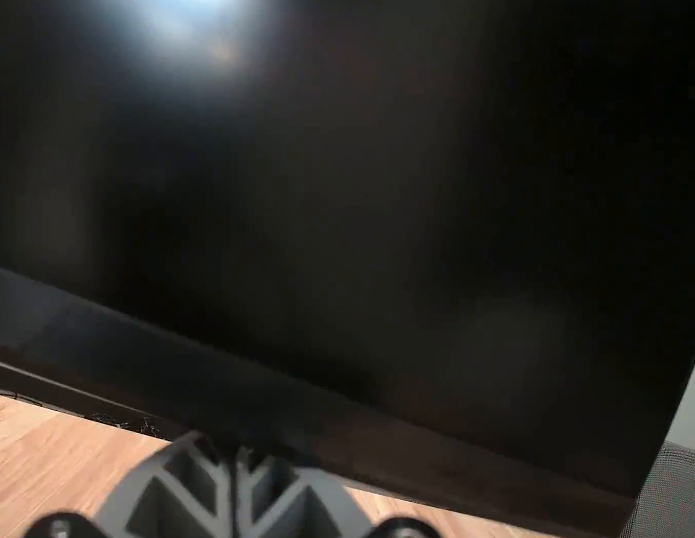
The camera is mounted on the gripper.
depth of the monitor at [220, 153]
Answer in millimeters. A rough figure will do. The depth is 91 mm.
nearer the camera? pixel [278, 288] or pixel [624, 436] Pixel [278, 288], I think.
Does pixel [370, 37] or pixel [8, 302] sit farther from the camera? It's pixel [370, 37].
Can you tell me which is farther away, pixel [434, 17] or pixel [120, 120]? It's pixel [434, 17].
How far is pixel [238, 136] from me, looking through this camera (millimeters)? A rough figure will do. Depth: 92 mm.
